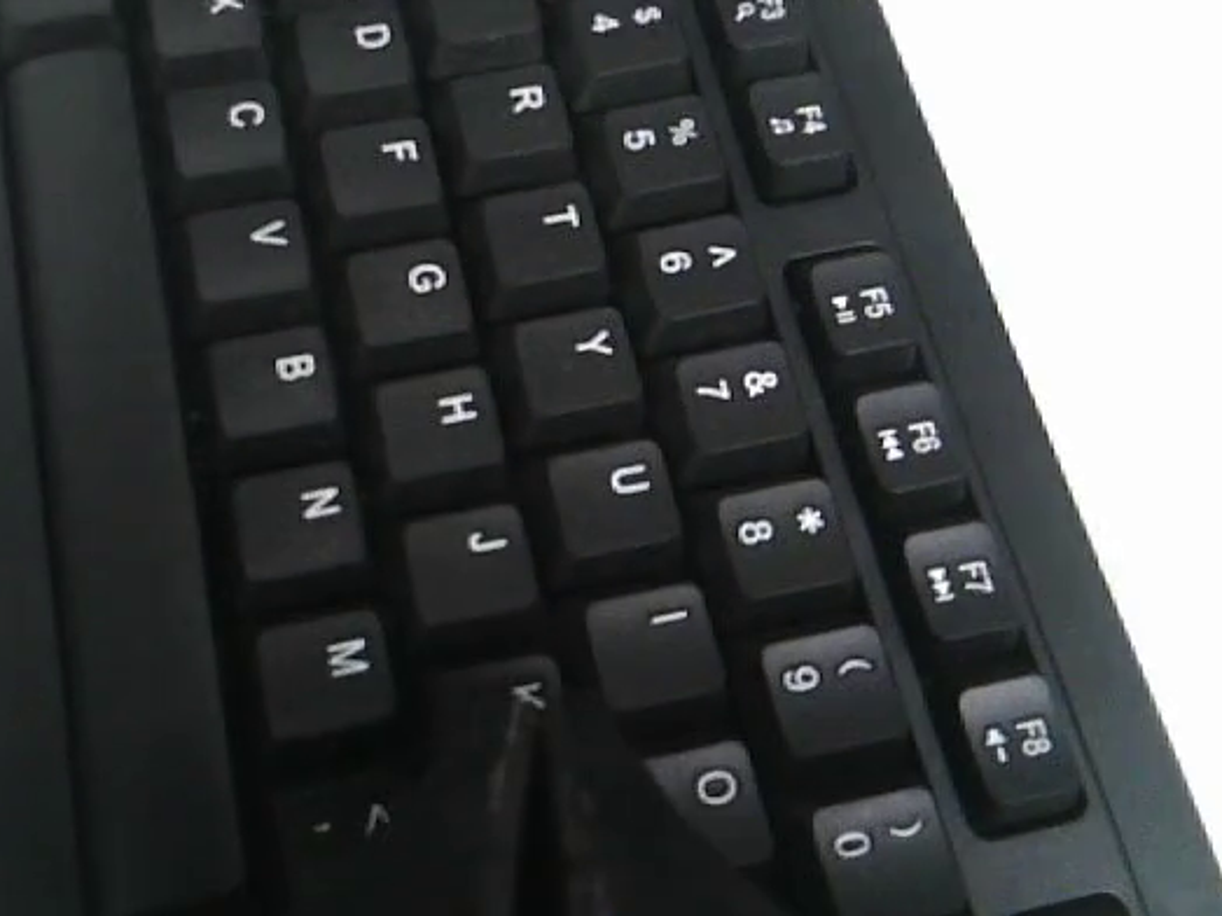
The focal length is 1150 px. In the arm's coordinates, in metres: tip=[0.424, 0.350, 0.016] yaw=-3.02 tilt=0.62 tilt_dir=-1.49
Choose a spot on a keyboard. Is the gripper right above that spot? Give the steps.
Keyboard: at (410, 304)
Where the gripper would land: (531, 835)
Error right in the image ≈ -0.015 m
Error up in the image ≈ 0.065 m
Image right, in the arm's axes = (cos(yaw), sin(yaw)) = (cos(-3.02), sin(-3.02)) = (-0.993, -0.121)
Image up, in the arm's axes = (-sin(yaw), cos(yaw)) = (0.121, -0.993)
Move = error right × image right + error up × image up = -0.015 × (-0.993, -0.121) + 0.065 × (0.121, -0.993) = (0.023, -0.063) m
New position = tip + move = (0.424, 0.350) + (0.023, -0.063) = (0.447, 0.287) m
Distance to move = √(0.023² + (-0.063)²) = 0.067 m
Lined up (within 0.02 m)? 0.067 ≥ 0.02, so no
